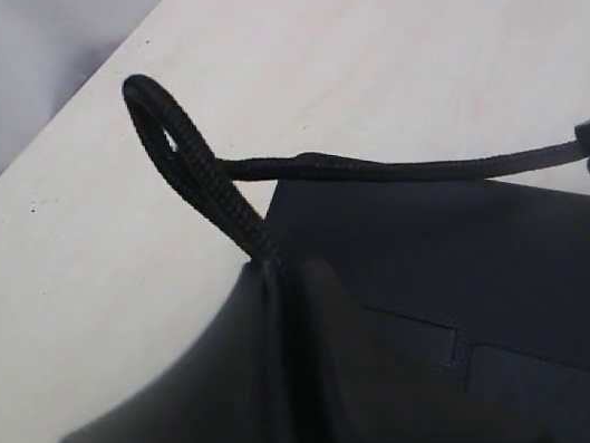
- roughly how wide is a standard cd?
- a standard cd is about 12 centimetres across.
- Estimate the distance between the camera and the case at (489, 271). Round it.
- 19 cm
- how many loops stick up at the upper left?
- just one
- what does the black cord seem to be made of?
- braided fabric
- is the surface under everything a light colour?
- yes, it is
